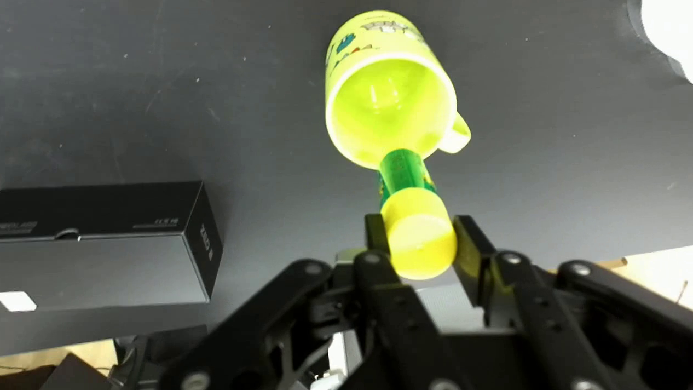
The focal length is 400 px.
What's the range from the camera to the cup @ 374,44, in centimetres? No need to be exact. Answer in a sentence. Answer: Looking through the camera, the cup @ 374,44 is about 26 centimetres away.
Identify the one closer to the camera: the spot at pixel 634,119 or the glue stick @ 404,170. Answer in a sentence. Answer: Of the spot at pixel 634,119 and the glue stick @ 404,170, the one in front from the camera's view is the glue stick @ 404,170.
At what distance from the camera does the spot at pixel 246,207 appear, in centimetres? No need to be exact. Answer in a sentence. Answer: The spot at pixel 246,207 lies at roughly 44 centimetres from the camera.
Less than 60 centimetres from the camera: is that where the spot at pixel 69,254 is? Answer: Yes
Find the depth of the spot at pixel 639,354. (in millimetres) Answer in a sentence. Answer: The distance between the lens and the spot at pixel 639,354 is 102 millimetres.
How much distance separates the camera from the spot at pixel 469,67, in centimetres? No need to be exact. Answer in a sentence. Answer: The spot at pixel 469,67 lies at roughly 35 centimetres from the camera.
